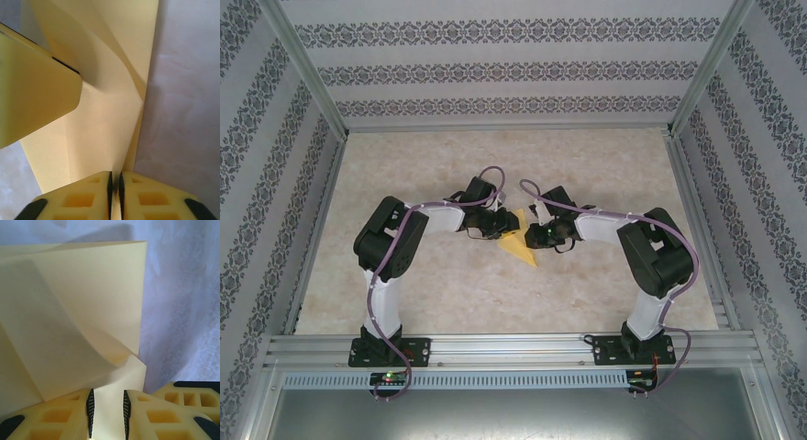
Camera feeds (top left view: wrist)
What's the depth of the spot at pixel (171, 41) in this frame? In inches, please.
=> Around 3.0 in.
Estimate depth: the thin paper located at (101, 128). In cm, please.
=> The camera is 9.7 cm from the thin paper located at (101, 128).
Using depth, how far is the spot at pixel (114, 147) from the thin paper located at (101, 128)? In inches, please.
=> approx 0.5 in
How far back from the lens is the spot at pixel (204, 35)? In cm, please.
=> 6.9 cm from the camera.
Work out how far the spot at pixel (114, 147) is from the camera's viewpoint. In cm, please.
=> Estimated at 9.4 cm.
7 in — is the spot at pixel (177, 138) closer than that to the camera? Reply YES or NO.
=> YES
